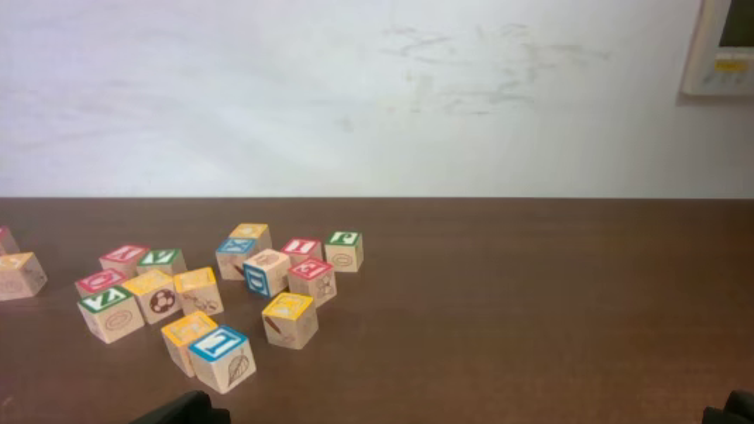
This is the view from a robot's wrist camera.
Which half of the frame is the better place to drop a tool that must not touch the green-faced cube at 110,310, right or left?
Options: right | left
right
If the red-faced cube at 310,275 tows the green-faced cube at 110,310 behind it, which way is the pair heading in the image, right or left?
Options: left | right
right
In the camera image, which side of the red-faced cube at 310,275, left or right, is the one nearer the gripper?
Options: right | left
right
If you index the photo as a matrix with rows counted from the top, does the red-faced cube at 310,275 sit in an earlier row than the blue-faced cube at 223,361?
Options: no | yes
yes
